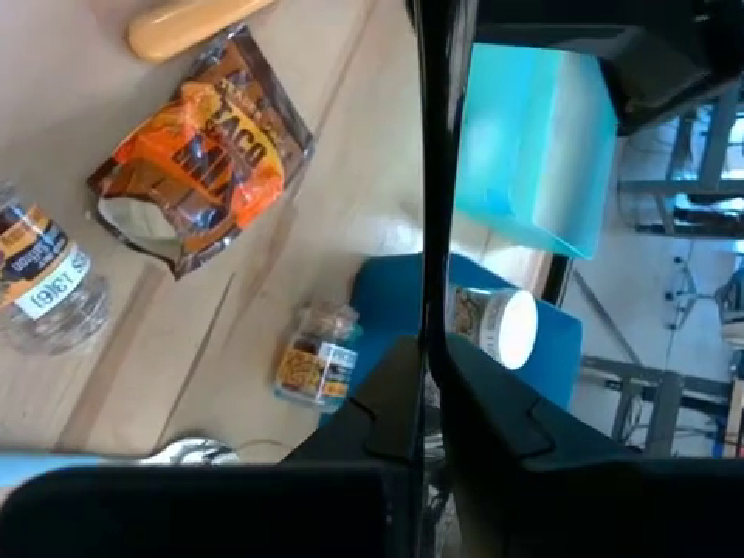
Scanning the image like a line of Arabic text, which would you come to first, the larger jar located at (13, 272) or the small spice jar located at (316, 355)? the small spice jar
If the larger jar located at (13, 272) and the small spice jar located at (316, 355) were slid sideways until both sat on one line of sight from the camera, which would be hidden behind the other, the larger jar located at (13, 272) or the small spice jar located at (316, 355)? the small spice jar
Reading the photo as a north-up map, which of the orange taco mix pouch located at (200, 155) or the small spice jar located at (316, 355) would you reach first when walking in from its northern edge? the orange taco mix pouch
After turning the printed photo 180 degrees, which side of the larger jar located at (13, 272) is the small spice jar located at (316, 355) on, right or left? left
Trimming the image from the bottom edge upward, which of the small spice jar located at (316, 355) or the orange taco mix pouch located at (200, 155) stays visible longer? the orange taco mix pouch
